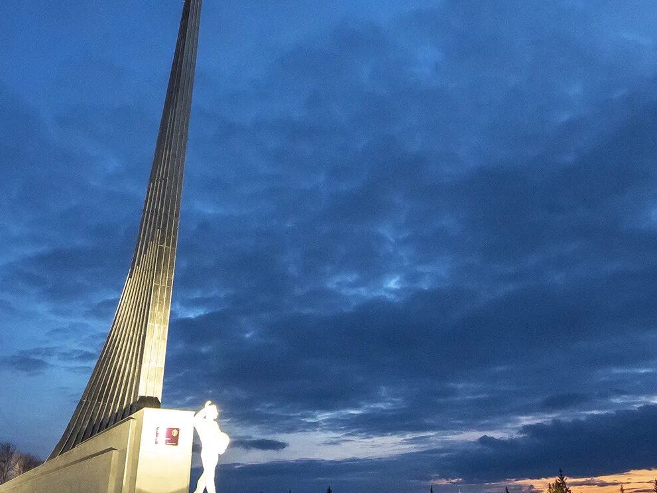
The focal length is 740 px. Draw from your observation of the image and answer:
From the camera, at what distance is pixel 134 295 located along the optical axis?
2739cm

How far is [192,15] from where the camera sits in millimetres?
29908

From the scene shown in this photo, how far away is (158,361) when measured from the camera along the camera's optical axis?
80.2ft

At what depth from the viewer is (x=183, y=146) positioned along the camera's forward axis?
2797cm

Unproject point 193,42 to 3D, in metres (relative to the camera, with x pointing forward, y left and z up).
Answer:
(29.48, 5.76, 8.40)

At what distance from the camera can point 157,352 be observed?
2453 centimetres

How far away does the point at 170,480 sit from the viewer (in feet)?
71.3

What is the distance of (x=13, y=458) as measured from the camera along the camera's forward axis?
61.8m

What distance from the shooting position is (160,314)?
25286mm

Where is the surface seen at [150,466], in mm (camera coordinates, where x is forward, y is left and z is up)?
(21368, 5416, -6461)

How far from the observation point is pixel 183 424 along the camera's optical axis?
73.1ft

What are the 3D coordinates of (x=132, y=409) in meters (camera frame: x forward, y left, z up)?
(22.66, 6.33, -5.11)
